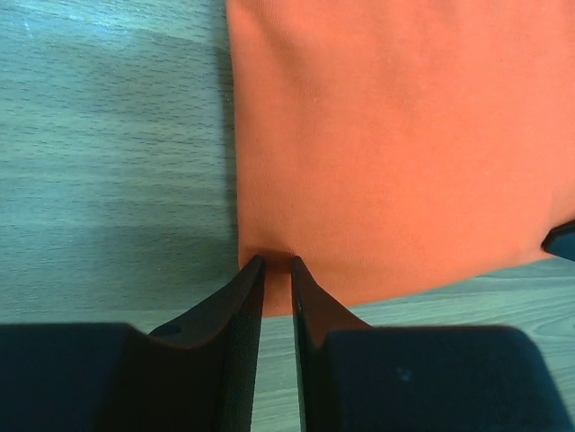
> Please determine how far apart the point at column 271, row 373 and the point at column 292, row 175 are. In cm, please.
About 10.7 centimeters, straight-line.
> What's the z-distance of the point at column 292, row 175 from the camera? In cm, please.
I'd estimate 13.9 centimeters.
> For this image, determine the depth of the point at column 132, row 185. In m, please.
I'd say 0.128 meters.
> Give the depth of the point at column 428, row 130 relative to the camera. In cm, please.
I'd say 15.0 centimeters.
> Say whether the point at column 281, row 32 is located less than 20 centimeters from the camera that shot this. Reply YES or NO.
YES.
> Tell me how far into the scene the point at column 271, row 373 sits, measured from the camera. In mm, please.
About 183 millimeters from the camera.
